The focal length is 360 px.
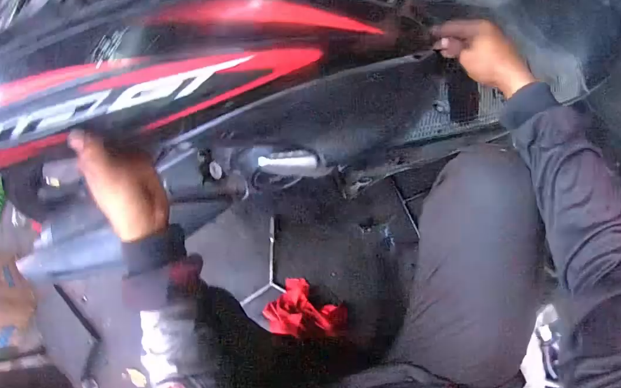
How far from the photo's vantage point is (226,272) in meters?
0.796

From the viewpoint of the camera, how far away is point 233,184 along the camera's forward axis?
2.017 ft

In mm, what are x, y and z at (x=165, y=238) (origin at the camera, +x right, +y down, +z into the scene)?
(-151, 40, 349)

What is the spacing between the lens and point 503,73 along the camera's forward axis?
0.358 meters

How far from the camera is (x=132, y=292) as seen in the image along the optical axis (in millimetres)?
335

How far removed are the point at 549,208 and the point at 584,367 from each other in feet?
0.556

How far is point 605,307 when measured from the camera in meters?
0.210

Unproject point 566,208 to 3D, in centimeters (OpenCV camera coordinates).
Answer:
(24.5, 0.6, 28.7)

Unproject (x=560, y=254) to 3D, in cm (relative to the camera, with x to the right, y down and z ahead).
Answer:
(24.5, 5.4, 29.2)

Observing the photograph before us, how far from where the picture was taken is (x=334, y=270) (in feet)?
2.535

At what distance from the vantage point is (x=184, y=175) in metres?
0.559

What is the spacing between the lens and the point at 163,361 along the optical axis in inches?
12.68

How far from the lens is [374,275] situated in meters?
0.761
